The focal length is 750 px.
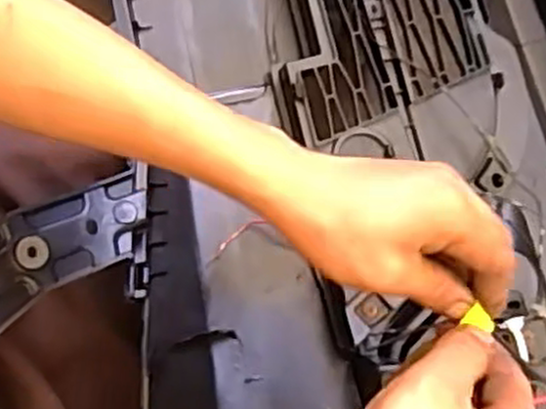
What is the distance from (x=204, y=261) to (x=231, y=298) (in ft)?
0.118

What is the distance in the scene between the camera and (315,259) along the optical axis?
0.384 m

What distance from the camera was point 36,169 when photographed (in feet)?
1.782

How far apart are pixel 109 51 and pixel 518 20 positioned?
441 mm

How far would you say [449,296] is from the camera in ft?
1.339

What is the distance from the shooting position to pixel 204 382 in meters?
0.555

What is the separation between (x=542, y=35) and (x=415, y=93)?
14.7 cm

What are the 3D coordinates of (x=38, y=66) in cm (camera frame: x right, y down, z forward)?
(-11.9, -7.0, 36.4)

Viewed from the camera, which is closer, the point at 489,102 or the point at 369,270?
the point at 369,270

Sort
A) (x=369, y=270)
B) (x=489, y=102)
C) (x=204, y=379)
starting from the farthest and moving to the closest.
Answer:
(x=489, y=102) > (x=204, y=379) > (x=369, y=270)

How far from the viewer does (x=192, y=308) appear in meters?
0.577

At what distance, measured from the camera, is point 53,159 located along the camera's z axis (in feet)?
1.809

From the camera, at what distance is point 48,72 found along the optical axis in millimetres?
366

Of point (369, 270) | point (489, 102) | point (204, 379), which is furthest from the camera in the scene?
point (489, 102)

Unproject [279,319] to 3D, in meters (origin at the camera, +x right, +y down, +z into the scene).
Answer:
(0.002, 0.090, 0.607)

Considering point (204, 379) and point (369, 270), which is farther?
point (204, 379)

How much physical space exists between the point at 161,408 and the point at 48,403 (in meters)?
0.080

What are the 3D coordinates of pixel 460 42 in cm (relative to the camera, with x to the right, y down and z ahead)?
(14.8, -13.2, 63.4)

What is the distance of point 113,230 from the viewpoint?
0.509m

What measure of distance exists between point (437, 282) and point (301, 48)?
0.309 m

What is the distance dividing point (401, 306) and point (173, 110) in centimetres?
28.5

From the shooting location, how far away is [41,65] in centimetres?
36.4
